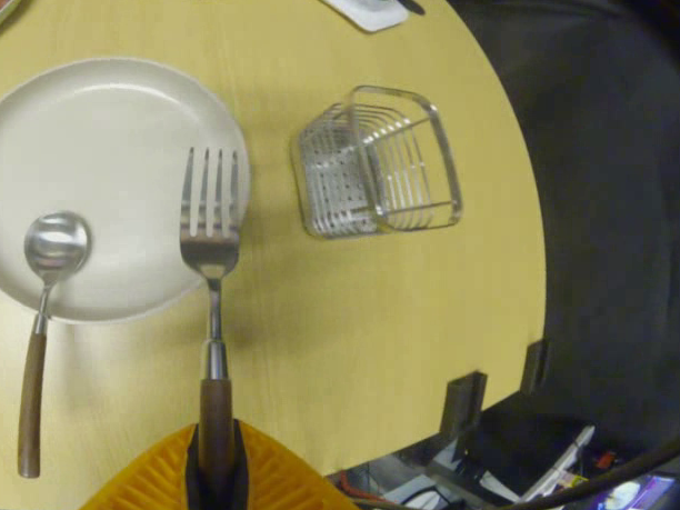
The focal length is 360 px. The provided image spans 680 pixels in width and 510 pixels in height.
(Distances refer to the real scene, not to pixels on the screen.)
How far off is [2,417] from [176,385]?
0.475ft

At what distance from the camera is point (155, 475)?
7.8 cm

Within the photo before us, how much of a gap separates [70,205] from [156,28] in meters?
0.209

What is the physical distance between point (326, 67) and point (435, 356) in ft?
1.126

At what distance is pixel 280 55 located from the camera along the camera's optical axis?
0.980ft

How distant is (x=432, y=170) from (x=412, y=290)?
14.4cm

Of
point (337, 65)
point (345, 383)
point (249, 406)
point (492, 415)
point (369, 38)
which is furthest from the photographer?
point (492, 415)

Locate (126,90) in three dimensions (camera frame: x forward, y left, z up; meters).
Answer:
(0.211, 0.143, 0.148)

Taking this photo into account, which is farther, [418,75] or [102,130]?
[418,75]

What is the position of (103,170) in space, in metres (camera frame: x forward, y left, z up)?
(0.207, 0.156, 0.073)

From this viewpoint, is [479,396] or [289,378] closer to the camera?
[289,378]

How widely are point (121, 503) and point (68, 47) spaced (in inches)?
14.05

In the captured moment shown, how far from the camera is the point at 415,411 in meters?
0.341

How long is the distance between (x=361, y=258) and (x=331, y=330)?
0.073 meters

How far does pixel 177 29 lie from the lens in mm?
249

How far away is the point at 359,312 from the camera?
30.5cm

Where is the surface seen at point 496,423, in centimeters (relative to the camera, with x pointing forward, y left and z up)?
(141.2, -79.3, -82.3)

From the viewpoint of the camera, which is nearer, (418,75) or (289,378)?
(289,378)

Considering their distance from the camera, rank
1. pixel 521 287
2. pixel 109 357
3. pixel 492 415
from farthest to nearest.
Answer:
pixel 492 415 > pixel 521 287 > pixel 109 357

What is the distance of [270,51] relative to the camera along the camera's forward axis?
294 mm

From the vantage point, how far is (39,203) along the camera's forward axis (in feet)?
0.596

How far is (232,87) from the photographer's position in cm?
27.0

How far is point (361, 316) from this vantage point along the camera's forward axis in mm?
306
